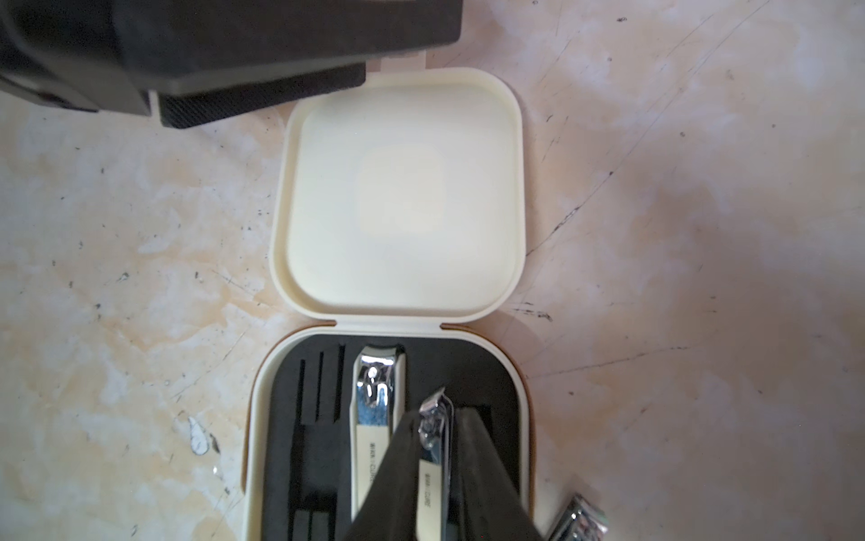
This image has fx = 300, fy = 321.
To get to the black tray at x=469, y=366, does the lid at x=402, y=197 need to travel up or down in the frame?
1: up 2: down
2
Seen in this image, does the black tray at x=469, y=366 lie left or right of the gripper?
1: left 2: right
2
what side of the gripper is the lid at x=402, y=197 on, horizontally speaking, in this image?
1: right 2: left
2
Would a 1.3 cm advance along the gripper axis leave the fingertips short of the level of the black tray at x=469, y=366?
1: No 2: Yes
2
